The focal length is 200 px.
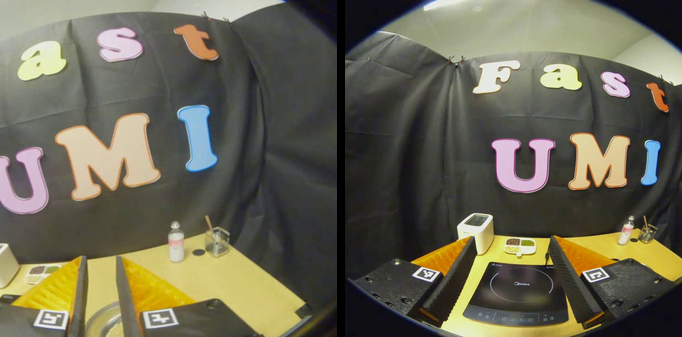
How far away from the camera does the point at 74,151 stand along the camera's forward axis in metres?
0.641

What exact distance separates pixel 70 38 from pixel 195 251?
118.1cm

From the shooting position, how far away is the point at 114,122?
687 millimetres

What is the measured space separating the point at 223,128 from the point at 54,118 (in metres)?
0.723

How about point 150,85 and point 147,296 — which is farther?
point 150,85

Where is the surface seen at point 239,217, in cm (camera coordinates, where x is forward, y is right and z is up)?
(95.5, 39.7, -27.5)

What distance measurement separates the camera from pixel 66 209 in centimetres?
65.3

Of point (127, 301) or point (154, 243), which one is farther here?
point (154, 243)

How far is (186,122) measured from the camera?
2.592 feet

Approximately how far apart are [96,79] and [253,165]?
2.754 ft

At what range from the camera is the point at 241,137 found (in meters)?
0.871

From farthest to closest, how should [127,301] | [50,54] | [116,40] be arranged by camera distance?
1. [116,40]
2. [50,54]
3. [127,301]

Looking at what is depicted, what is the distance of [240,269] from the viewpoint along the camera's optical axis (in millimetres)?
585

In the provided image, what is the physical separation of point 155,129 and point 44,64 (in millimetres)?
560

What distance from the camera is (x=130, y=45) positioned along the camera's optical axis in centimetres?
68.8

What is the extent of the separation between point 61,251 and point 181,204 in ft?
1.882

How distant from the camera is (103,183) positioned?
27.39 inches

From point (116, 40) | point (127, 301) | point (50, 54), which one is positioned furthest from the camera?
point (116, 40)

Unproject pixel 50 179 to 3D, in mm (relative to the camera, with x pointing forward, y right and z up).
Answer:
(616, -436, -44)

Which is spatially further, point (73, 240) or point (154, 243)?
point (154, 243)

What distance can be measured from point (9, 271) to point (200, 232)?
0.893m

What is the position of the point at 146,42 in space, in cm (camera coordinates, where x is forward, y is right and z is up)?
(70.3, -3.4, 64.4)

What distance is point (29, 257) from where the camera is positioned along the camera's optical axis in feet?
1.948
